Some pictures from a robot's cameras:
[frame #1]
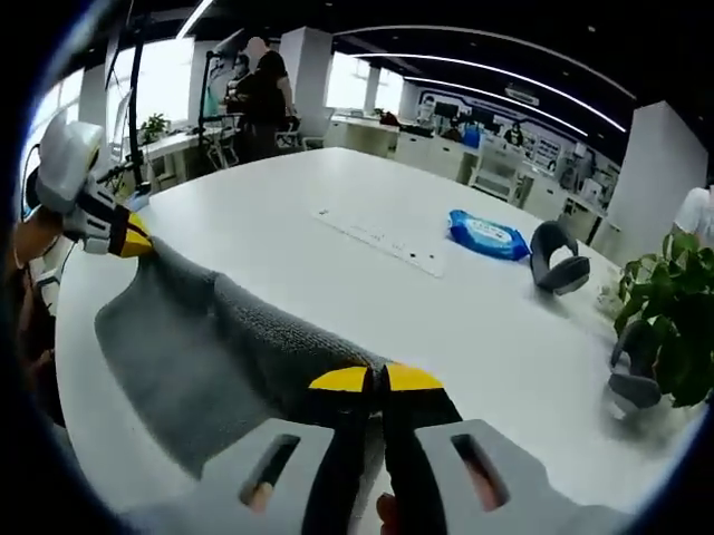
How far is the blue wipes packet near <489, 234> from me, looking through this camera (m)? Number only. 0.43
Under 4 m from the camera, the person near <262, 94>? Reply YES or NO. YES
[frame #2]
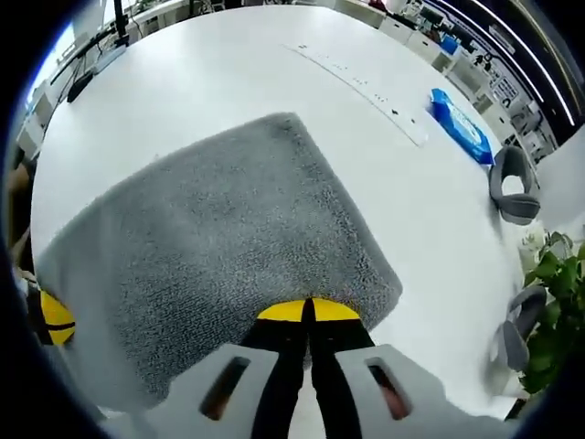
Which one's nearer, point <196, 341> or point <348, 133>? point <196, 341>
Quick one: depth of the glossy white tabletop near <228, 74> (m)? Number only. 0.19
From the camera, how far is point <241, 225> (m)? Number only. 0.13
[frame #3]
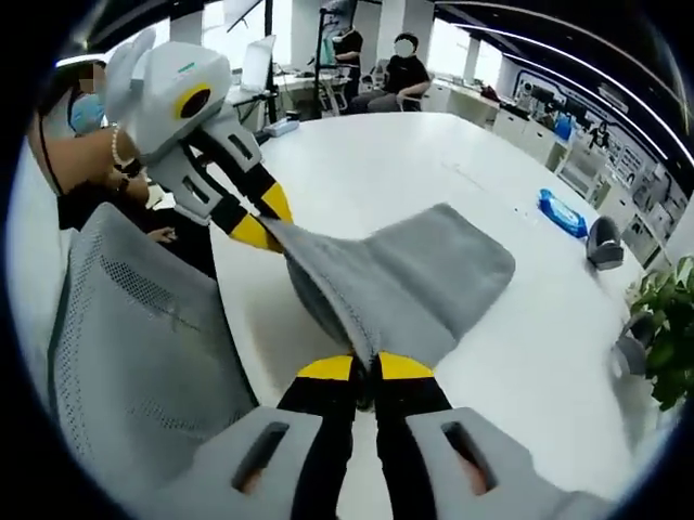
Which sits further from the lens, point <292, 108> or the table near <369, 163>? point <292, 108>
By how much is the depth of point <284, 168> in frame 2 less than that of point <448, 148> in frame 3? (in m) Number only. 0.48
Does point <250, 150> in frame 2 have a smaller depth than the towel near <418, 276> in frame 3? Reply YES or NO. YES
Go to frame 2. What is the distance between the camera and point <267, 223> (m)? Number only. 0.13
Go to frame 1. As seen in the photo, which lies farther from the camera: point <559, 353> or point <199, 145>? point <199, 145>
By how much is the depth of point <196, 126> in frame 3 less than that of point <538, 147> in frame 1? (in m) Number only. 4.19
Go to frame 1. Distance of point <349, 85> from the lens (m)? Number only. 4.56
